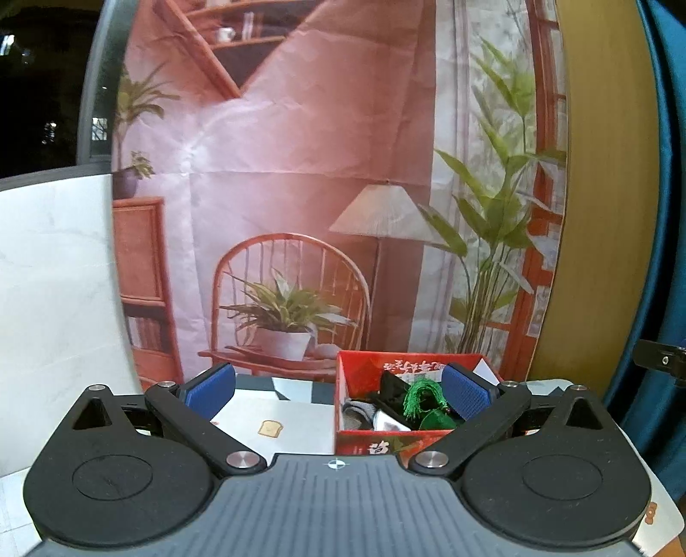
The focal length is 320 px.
(1) Which is more close to camera, the open box seen at (377,443) or pixel (410,355)?
Solution: The open box seen at (377,443)
(2) Estimate how far pixel (410,355) lies from the toast drawing seen at (269,428) in the physical scene. Use centimeters.
Solution: ~30.1cm
(3) Is the toast drawing seen at (269,428) or is pixel (451,420) the farther one from the camera?
Solution: The toast drawing seen at (269,428)
(4) Camera-to-pixel (404,340) range? Use centimeters.
Solution: ~80.9cm
(5) Figure out whether pixel (405,72) or pixel (482,235) is nearer the camera.
Solution: Pixel (405,72)
(6) What's the distance between the open box seen at (377,443) and pixel (451,420)? Use centimeters.
Solution: ~12.3cm
